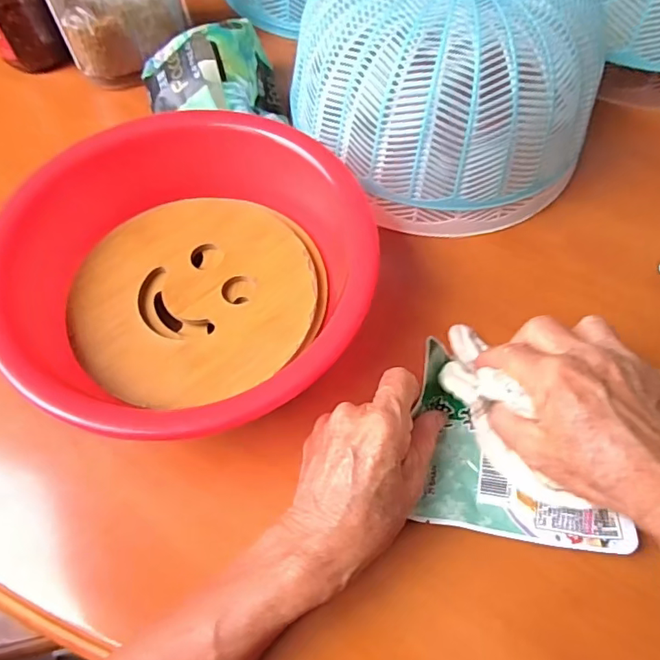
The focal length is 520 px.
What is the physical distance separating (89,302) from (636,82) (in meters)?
0.482

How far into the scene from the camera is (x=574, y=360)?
26.3 cm

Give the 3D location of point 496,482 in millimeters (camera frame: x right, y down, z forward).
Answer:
(99, 91, 304)

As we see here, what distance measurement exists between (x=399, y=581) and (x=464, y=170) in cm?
27.0

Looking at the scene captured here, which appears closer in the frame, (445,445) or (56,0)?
(445,445)

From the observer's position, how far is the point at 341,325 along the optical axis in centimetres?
29.0

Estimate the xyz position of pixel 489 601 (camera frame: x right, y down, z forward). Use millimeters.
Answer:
(88, 151, 278)

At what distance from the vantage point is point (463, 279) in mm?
385

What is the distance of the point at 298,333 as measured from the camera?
0.335 metres

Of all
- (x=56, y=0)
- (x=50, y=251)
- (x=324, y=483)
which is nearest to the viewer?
(x=324, y=483)

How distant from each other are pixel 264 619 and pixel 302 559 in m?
0.032

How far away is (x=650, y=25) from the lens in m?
0.436

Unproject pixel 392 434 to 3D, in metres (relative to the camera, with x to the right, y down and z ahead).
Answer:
(0.032, 0.054, 0.261)

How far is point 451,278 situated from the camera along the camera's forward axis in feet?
1.264

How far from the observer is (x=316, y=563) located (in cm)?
24.5

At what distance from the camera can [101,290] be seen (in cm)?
34.9

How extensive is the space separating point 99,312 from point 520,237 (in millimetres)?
309

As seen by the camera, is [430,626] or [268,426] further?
[268,426]

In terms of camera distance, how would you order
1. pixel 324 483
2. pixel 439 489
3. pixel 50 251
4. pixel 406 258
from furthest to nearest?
pixel 406 258
pixel 50 251
pixel 439 489
pixel 324 483

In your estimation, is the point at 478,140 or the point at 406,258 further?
the point at 406,258

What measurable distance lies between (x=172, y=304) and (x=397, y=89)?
20.3cm

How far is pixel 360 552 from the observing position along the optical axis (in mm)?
251
